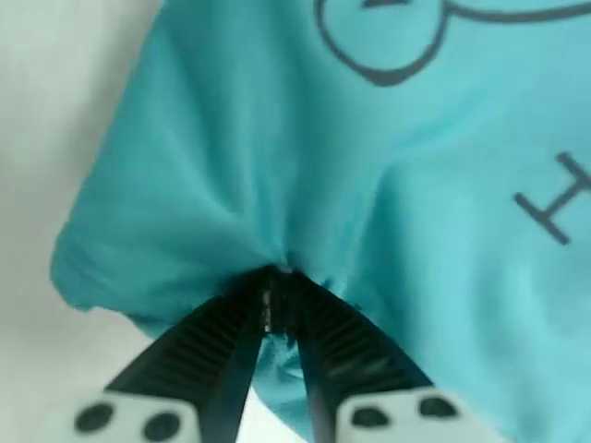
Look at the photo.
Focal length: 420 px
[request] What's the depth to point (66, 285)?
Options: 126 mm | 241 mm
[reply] 126 mm
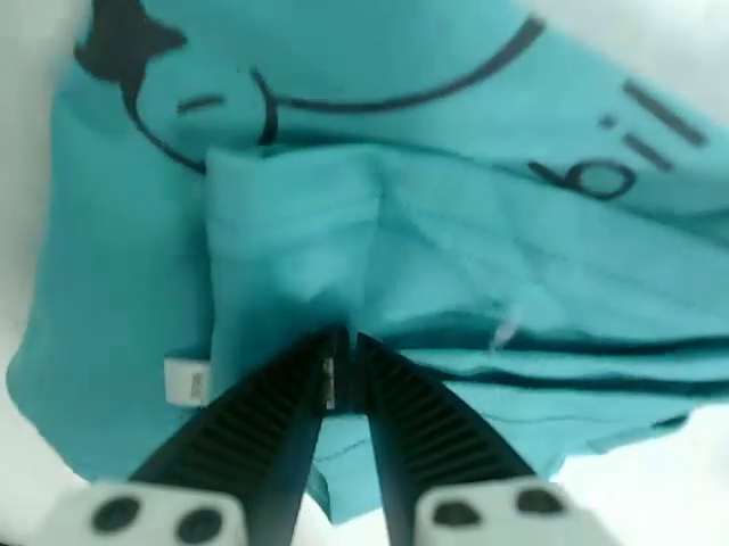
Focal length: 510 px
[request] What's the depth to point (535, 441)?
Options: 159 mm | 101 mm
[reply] 159 mm
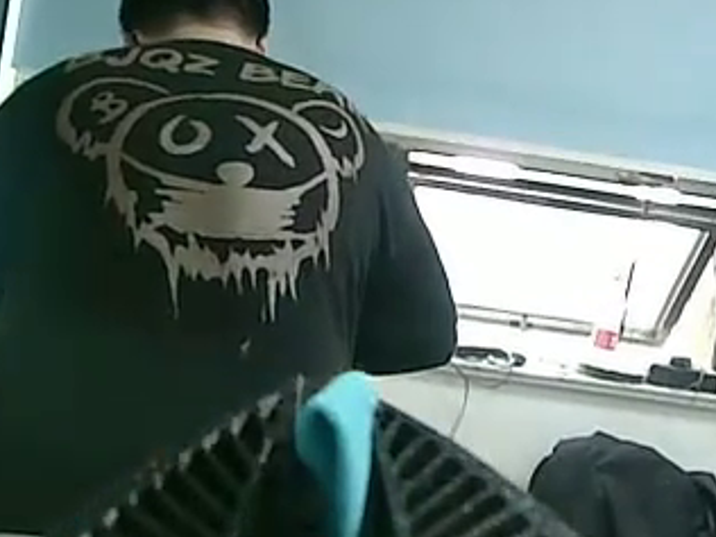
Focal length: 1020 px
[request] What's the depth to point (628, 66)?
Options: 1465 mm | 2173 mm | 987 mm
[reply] 2173 mm
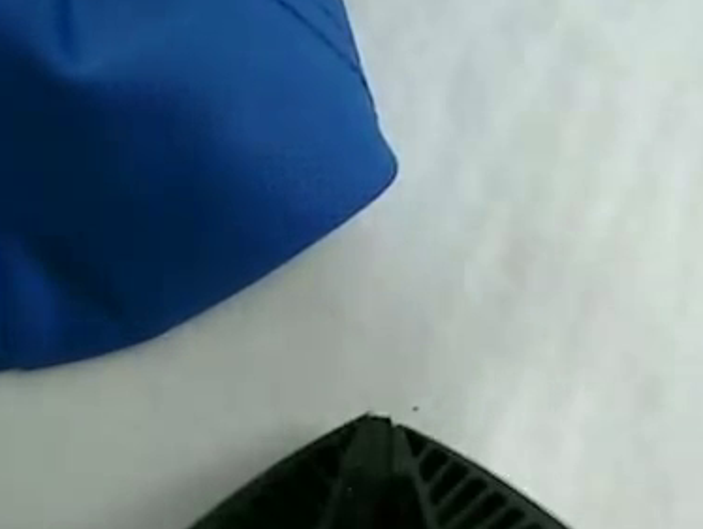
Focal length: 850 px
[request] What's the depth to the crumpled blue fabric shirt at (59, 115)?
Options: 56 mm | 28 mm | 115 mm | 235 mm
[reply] 115 mm
